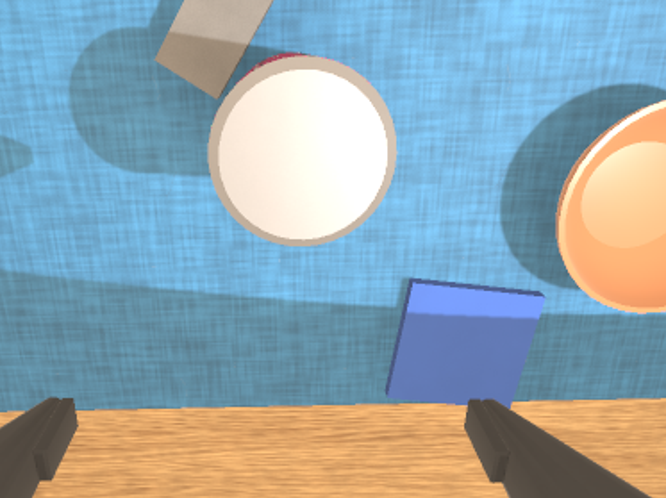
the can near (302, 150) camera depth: 19.9cm.
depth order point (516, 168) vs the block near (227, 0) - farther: Point (516, 168).
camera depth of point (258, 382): 36.6cm.
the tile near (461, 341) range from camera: 36.0cm.
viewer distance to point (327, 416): 133.1cm.
